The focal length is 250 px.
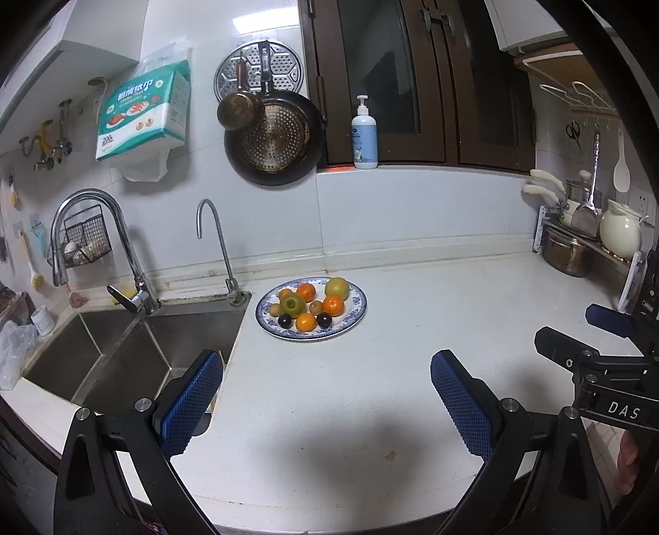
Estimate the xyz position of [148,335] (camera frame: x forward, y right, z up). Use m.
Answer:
(0.557, -0.486, -0.153)

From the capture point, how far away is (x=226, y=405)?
0.301m

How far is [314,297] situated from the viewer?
525 millimetres

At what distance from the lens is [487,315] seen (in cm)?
41.4

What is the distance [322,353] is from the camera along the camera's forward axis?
38.6 cm

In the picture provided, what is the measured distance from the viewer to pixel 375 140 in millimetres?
520

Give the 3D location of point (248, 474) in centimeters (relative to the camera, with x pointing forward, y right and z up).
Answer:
(20.9, -8.7, -21.7)

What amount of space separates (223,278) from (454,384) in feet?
2.097

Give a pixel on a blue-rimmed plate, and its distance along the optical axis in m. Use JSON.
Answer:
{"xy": [357, 315], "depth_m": 0.446}

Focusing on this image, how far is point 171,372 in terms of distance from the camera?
0.611 meters

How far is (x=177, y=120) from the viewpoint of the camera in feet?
1.286

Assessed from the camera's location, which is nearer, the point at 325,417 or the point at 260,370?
the point at 325,417

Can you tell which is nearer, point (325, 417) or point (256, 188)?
point (325, 417)

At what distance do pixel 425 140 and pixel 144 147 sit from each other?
0.683 m

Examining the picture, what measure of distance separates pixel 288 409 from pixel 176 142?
555mm

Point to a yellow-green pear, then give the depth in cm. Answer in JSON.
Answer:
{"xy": [337, 288], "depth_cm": 49.0}

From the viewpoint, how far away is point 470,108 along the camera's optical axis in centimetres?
51.0

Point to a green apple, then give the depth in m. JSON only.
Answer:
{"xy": [293, 305], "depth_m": 0.456}

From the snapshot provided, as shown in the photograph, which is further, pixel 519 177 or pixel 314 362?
pixel 519 177

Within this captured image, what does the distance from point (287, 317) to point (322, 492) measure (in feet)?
0.995
